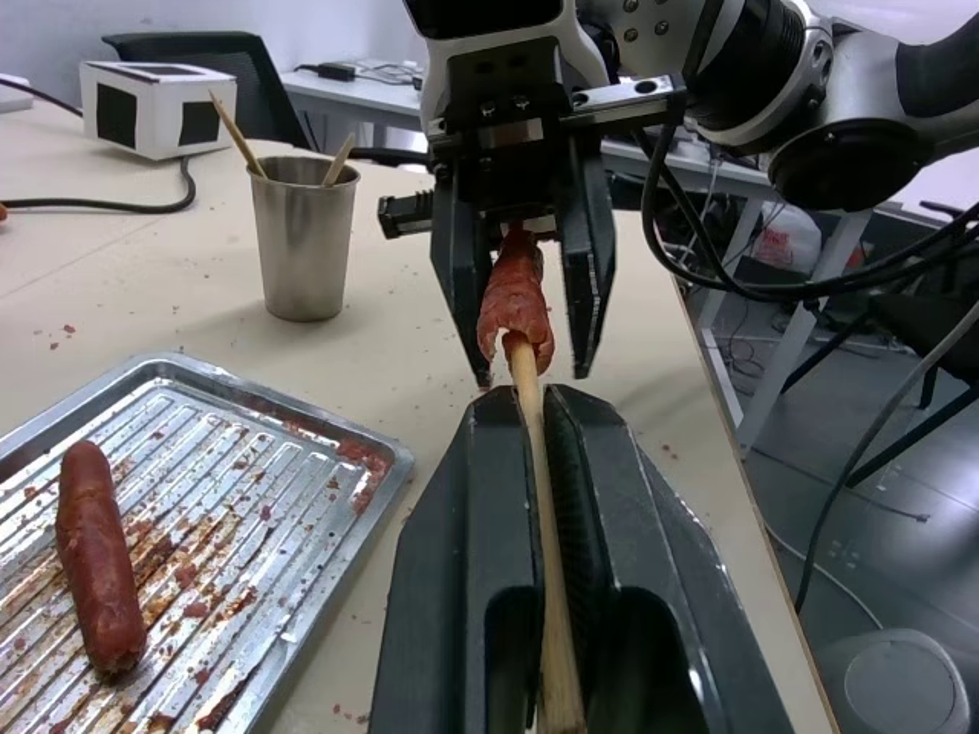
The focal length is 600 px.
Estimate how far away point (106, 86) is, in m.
0.565
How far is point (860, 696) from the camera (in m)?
0.333
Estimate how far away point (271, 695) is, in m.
0.172
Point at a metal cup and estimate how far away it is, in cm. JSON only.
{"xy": [305, 230], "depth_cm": 34.5}
